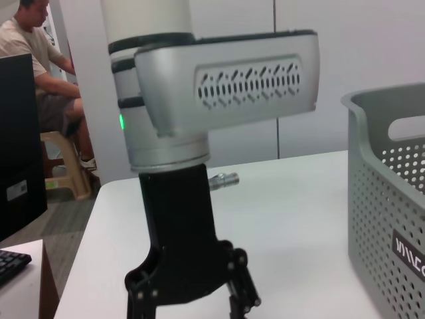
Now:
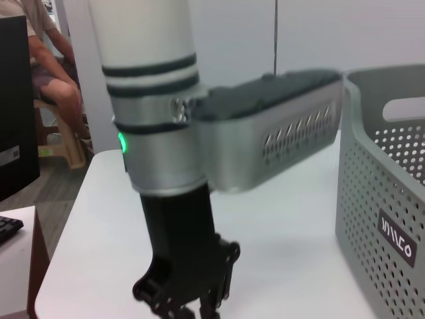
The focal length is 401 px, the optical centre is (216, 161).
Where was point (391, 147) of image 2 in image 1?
[399, 166]
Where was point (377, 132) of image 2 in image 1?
[384, 152]
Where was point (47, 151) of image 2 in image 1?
[52, 183]
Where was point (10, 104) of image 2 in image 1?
[18, 139]
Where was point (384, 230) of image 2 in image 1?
[399, 251]
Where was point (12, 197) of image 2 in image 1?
[19, 232]
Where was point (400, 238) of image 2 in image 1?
[416, 258]
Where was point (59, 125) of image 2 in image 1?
[64, 157]
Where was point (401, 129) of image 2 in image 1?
[407, 148]
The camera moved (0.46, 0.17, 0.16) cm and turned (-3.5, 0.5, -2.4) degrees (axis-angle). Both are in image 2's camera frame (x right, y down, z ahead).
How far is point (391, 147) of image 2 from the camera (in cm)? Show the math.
In image 1: (399, 166)
Lens distortion: small
Corrected for the turn = (399, 166) rotated by (3.5, -0.5, 2.4) degrees = (395, 149)
Parallax in x = 395 - 391 = 4 px, too small to triangulate
Estimated depth ≈ 48.5 cm
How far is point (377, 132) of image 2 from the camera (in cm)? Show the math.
In image 1: (384, 152)
Lens distortion: small
Corrected for the turn = (384, 152) rotated by (3.5, -0.5, 2.4) degrees = (381, 134)
Parallax in x = 381 - 377 = 4 px, too small to triangulate
Estimated depth ≈ 47.1 cm
